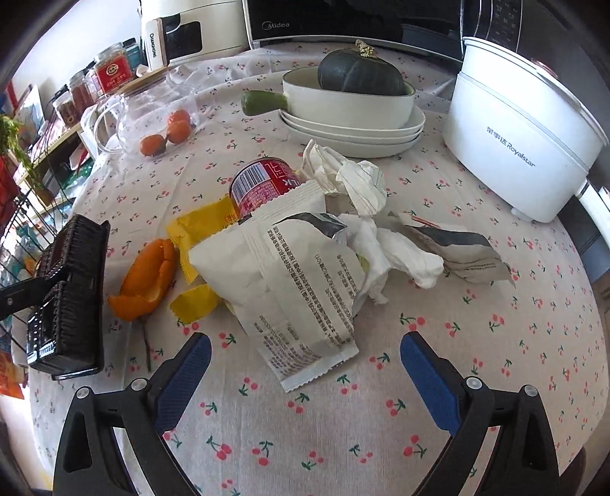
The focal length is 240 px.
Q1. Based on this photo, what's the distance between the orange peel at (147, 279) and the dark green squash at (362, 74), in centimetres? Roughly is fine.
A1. 26

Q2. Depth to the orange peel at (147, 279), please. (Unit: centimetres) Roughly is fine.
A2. 15

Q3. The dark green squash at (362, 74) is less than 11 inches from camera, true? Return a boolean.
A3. True

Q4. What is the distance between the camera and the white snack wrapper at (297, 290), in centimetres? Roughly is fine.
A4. 11

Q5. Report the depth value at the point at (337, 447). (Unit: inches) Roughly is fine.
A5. 4

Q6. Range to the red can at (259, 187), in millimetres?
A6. 136

